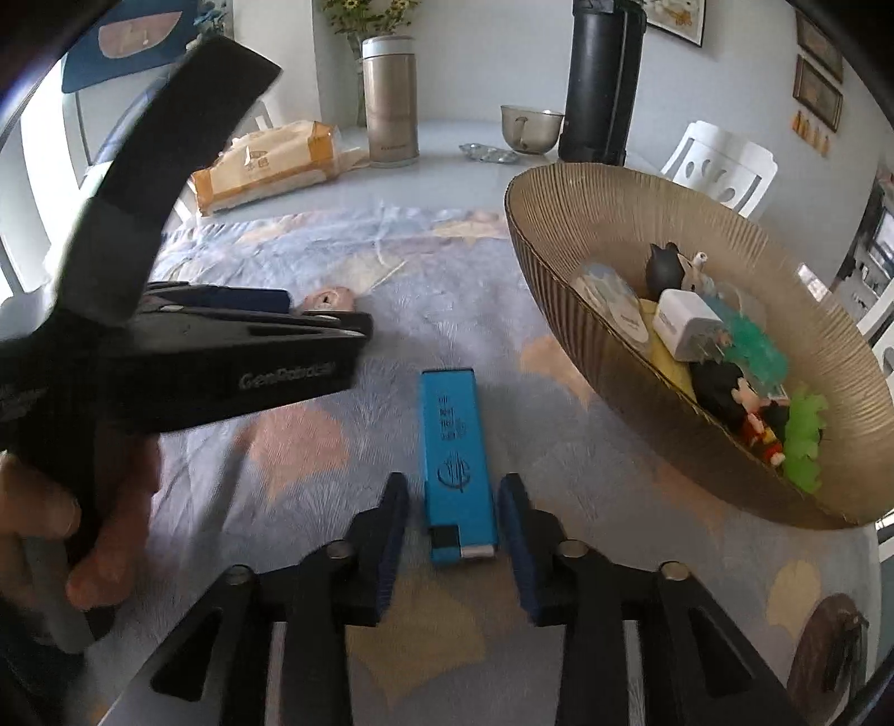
What would you say the width of the blue flat box is?

approximately 23 millimetres

Which has more distance from the camera: the ribbed gold bowl or the blue flat box?

the ribbed gold bowl

Estimate how far from the lens the white charger is.

approximately 133 millimetres

